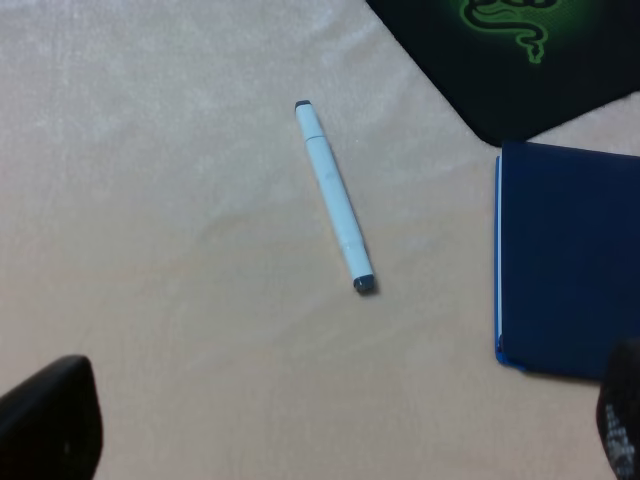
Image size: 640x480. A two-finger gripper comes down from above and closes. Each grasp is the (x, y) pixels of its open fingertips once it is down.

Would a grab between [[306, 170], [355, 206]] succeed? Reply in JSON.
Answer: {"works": false, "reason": "too_narrow"}

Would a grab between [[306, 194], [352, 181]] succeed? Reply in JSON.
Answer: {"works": true}

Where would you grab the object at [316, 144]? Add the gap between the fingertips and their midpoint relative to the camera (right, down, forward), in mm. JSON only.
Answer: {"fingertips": [[304, 195], [357, 183]], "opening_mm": 38, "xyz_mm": [8, -32, 416]}

